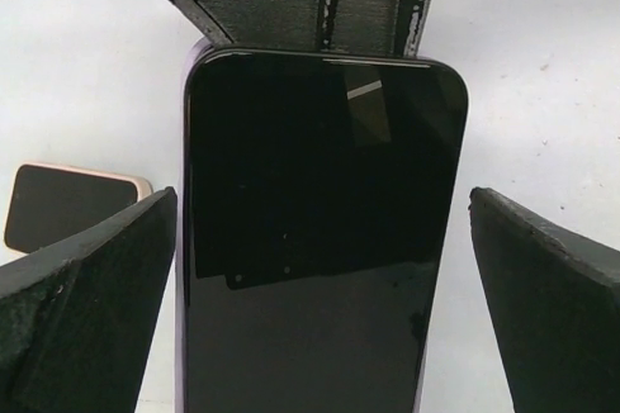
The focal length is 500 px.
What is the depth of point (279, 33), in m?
0.129
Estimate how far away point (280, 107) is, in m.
0.120
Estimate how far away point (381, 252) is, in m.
0.133
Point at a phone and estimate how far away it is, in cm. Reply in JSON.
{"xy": [320, 164], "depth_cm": 12.4}
